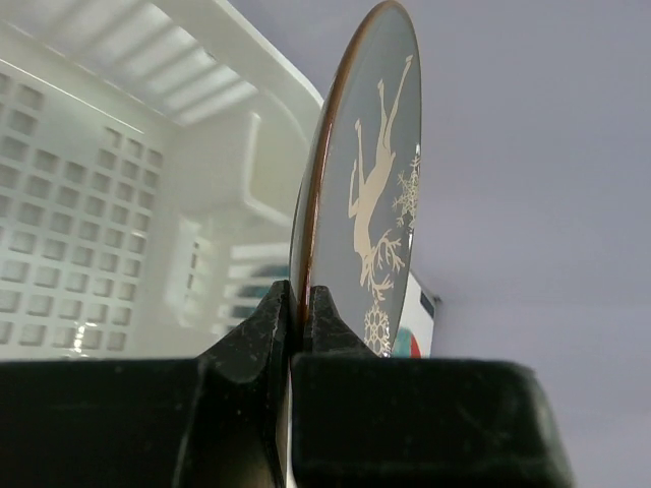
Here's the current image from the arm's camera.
Query: How far is the spot at <490, 218> from me, looking through this camera? Roughly is fine.
Result: 30 in
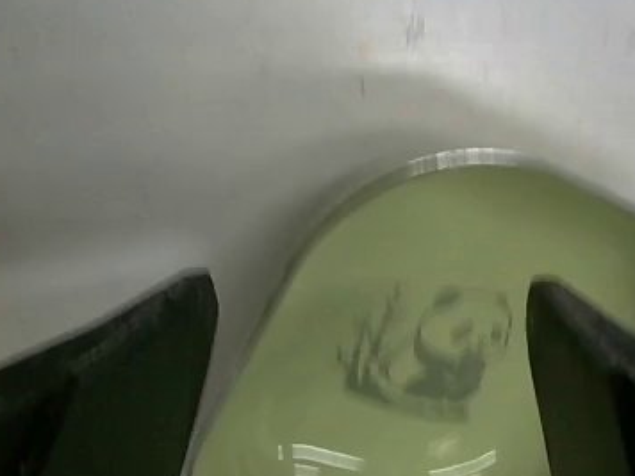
Query: How far is the spot at <140, 380> from me, looking through this camera? Roughly is fine.
Result: 4 in
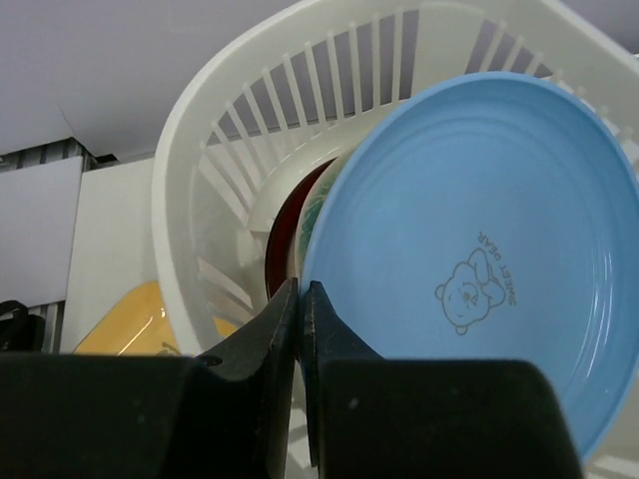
Query: How far is the spot at <145, 207> from me, looking through this camera? Roughly is fine.
Result: 17 in
